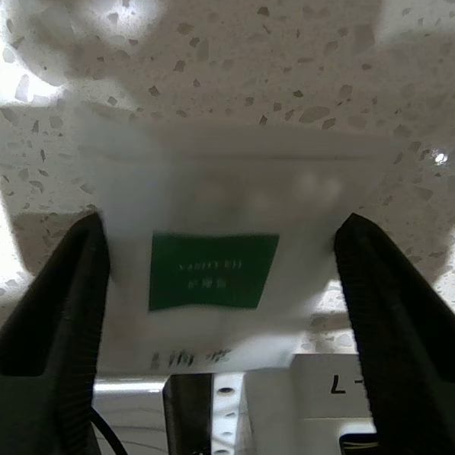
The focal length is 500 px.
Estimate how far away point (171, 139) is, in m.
0.109
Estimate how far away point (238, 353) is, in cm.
16.6
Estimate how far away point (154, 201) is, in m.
0.121
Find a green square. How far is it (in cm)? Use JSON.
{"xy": [210, 270], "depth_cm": 13.8}
